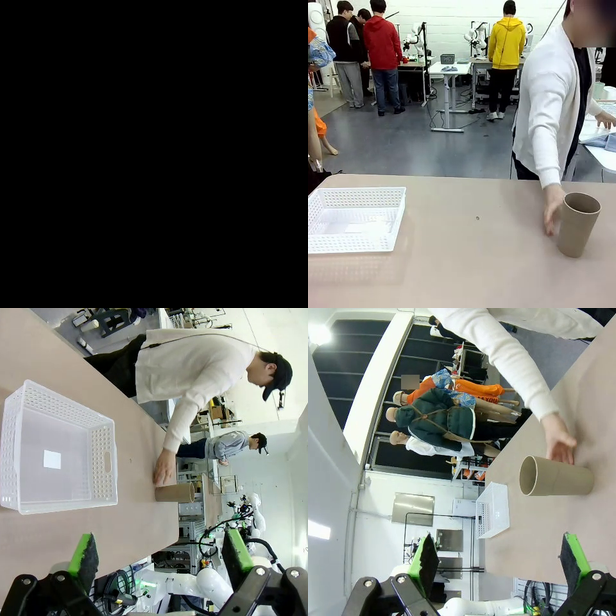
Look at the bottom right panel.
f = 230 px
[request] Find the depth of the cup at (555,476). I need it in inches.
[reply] About 18.3 inches
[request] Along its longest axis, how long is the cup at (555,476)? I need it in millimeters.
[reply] About 175 millimeters
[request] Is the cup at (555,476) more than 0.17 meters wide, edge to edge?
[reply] No
